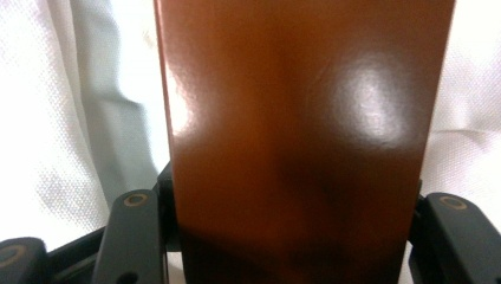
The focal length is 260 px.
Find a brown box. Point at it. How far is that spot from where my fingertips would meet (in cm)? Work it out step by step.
Where the fingertips would meet: pixel (270, 156), depth ≈ 11.2 cm
Brown box: pixel (301, 136), depth ≈ 5.8 cm
Forward = object depth - fingertip depth = 5.8 - 11.2 = -5.4 cm
Right of the fingertips ≈ 0.3 cm
Down from the fingertips ≈ -0.8 cm
Total distance = √(forward² + right² + down²) = √((-5.4)² + 0.3² + (-0.8)²) = 5.5 cm
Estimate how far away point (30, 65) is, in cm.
7.6
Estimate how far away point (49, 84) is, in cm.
7.9
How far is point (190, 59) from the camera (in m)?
0.053
